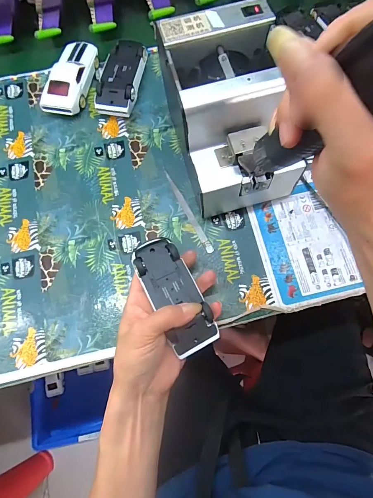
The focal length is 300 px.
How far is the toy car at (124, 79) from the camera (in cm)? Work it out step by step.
Edge pixels: (130, 40), (111, 115)
True size ≈ 11.8 cm
Apparent size = √((130 - 111)² + (115 - 40)²) = 77 px
Distance = focal length · true size / apparent size = 300 · 11.8 / 77 = 46.0 cm
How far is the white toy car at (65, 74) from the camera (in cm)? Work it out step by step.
Edge pixels: (83, 41), (59, 114)
True size ≈ 11.7 cm
Apparent size = √((83 - 59)² + (114 - 41)²) = 77 px
Distance = focal length · true size / apparent size = 300 · 11.7 / 77 = 45.6 cm
